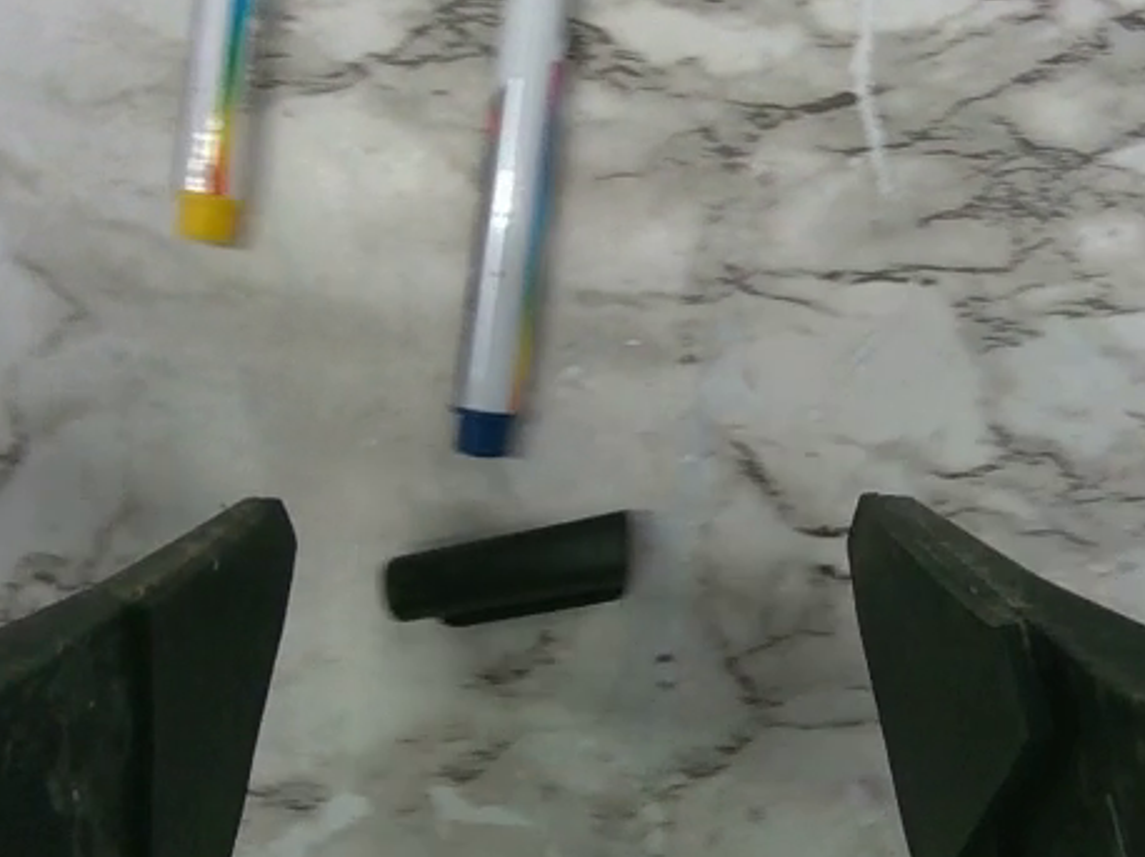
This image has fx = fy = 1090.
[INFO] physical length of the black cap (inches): 1.6
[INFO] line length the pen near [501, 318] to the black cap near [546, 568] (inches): 1.6
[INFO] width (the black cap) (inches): 0.5
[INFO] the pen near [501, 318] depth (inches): 6.7
